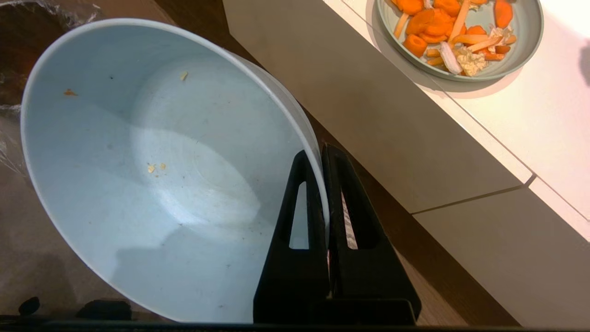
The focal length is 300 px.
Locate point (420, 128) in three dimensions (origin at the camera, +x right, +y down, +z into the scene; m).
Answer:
(0.165, -0.051, 0.390)

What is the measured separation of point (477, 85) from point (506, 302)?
1.435 ft

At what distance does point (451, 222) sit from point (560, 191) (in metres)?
0.195

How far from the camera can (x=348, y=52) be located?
399 millimetres

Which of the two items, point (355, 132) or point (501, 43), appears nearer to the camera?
point (501, 43)

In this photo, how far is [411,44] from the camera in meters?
0.332

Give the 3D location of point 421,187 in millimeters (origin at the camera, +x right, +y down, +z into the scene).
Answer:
(211, 34, 497)

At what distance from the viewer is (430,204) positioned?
0.509 m

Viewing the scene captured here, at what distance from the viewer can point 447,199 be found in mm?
458

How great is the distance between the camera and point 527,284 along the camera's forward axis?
0.448 m

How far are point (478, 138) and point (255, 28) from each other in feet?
1.444

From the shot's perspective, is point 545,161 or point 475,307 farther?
point 475,307

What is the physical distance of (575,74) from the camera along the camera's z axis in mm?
359

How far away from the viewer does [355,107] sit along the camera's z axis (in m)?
0.485

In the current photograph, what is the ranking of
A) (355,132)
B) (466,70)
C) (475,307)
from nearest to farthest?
(466,70), (355,132), (475,307)

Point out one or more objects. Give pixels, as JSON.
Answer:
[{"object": "dish", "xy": [152, 170]}]

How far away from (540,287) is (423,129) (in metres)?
0.296

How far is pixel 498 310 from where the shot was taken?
2.200 ft
